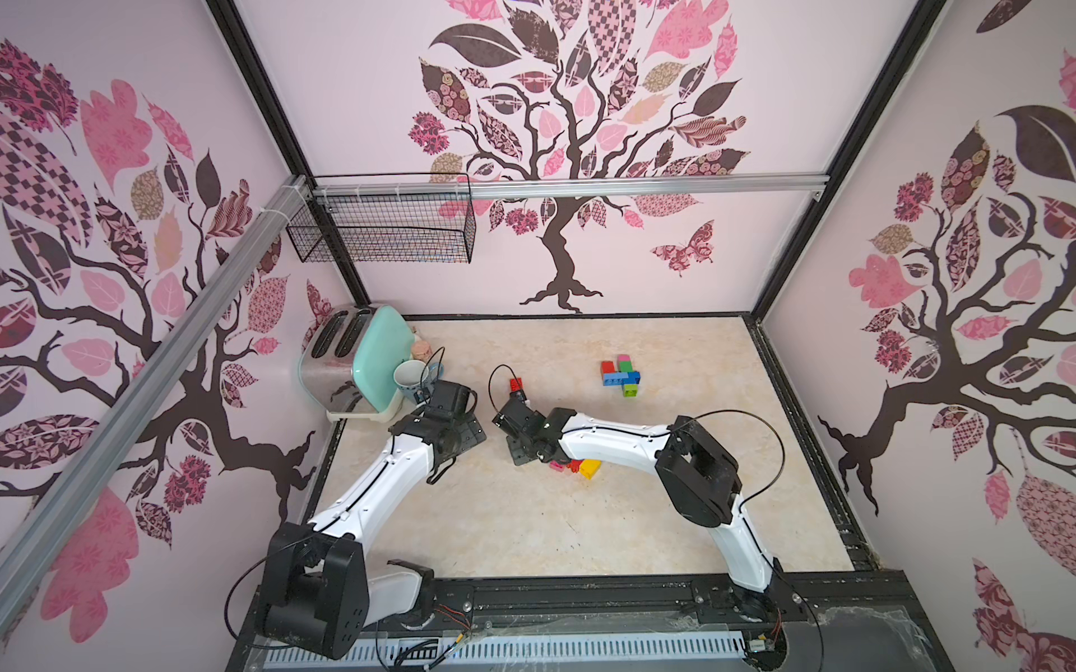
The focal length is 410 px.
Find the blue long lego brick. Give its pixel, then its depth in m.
(621, 378), 1.056 m
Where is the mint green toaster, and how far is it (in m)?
(348, 359), 0.897 m
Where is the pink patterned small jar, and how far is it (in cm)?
(421, 350), 101.1 cm
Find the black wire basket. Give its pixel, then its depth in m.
(430, 218), 0.960 m
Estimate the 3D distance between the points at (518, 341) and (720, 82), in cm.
75.7
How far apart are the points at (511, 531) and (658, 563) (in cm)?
30.2
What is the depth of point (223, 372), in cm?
70.9
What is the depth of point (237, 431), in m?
0.725
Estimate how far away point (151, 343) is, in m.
0.577
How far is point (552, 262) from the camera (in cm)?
114.3
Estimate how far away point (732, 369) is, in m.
1.115
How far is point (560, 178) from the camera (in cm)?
94.2
